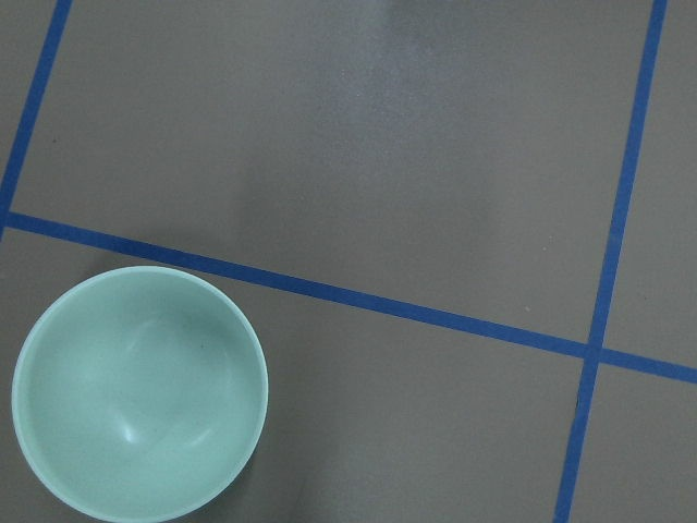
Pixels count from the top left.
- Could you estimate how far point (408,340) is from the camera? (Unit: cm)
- 33.0 cm
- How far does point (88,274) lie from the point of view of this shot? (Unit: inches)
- 12.8 in
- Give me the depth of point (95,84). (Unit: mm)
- 333 mm
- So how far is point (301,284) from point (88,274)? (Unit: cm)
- 13.8 cm
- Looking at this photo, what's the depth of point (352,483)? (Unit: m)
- 0.323 m
